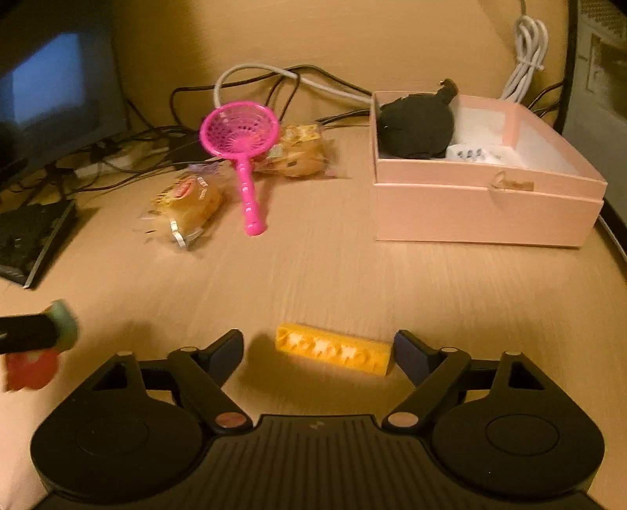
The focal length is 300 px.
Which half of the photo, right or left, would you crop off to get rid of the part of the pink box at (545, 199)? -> right
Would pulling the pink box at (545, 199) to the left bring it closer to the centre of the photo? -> yes
